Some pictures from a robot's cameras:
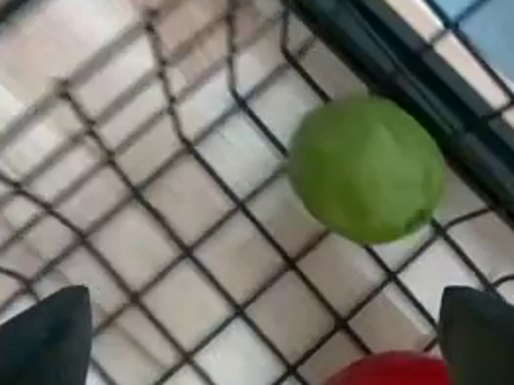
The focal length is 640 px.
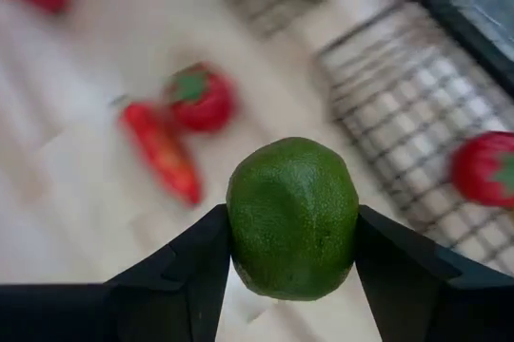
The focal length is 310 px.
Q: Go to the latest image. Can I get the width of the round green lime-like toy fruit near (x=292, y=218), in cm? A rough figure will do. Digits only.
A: 4
